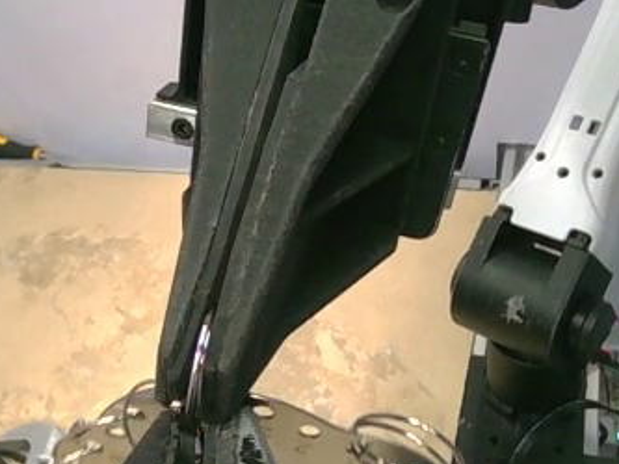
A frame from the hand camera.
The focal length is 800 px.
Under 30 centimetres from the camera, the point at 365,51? Yes.
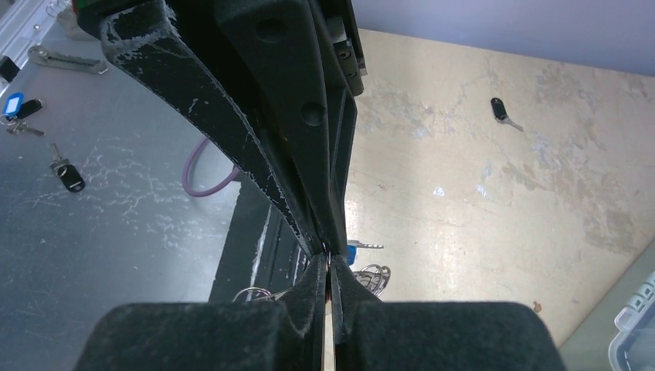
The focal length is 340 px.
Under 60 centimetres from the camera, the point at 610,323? Yes.
